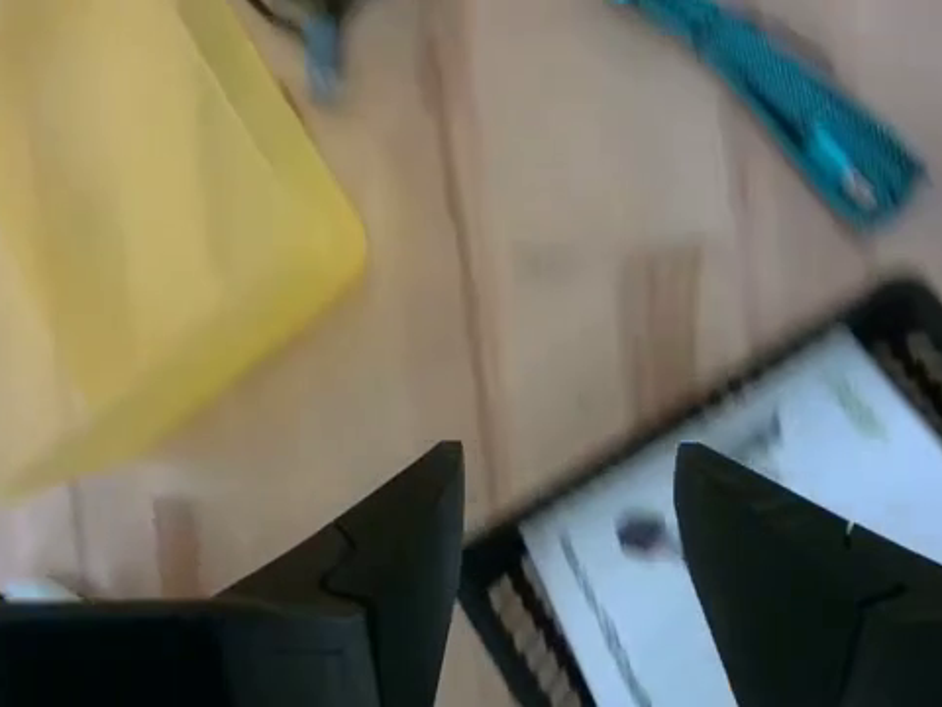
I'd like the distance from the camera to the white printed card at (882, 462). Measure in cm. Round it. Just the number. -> 16
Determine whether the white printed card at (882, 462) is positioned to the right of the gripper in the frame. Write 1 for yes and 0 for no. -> 1
